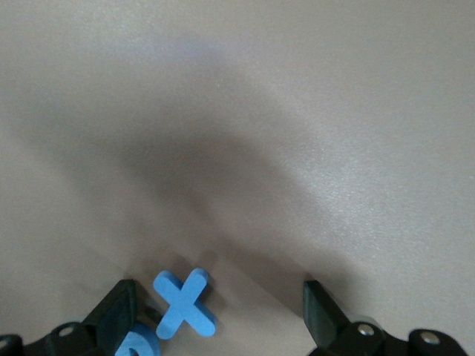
How far left or right of the fingertips is the blue cross @ <182, 296>? Left 1.6 centimeters.
How far off is the blue cross @ <182, 296> from whoever took this picture? 13.4 centimeters.
